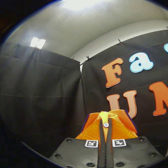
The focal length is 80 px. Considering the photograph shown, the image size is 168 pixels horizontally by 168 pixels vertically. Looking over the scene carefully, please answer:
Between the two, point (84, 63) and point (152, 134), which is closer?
point (152, 134)

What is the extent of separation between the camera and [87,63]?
1.32m

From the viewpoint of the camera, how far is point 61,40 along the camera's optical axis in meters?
1.95

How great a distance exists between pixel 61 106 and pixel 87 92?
44.3 centimetres

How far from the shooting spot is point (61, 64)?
879 mm

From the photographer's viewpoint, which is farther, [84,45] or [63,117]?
[84,45]

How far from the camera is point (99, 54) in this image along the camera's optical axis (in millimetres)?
1173

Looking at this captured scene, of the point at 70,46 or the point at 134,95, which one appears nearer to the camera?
the point at 134,95

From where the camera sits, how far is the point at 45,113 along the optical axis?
26.83 inches

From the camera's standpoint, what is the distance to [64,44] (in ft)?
7.06

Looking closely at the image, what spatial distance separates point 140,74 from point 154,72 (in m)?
0.17

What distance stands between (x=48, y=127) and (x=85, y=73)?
105.4cm

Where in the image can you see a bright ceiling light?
(38,42)

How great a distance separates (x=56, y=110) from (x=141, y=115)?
91.2 centimetres

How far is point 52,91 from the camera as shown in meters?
0.81

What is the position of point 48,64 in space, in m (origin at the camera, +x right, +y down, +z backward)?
(-0.385, -0.224, -0.718)

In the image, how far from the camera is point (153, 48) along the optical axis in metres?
0.50

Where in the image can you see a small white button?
(105, 125)

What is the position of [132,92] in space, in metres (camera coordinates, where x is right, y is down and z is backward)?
(0.482, 0.099, -0.654)
